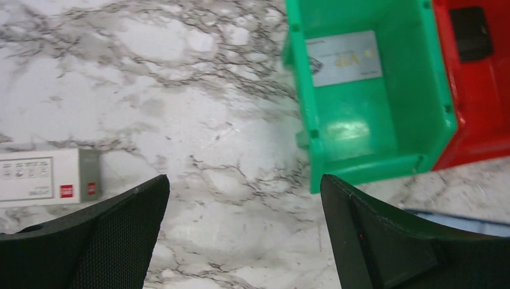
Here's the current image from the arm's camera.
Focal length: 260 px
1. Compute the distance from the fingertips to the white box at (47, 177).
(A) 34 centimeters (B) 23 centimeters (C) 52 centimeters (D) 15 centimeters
(B) 23 centimeters
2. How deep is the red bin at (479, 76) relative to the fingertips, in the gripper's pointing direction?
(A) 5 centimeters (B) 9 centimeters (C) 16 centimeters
(C) 16 centimeters
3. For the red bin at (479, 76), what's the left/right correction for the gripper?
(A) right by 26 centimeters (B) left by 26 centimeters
(A) right by 26 centimeters
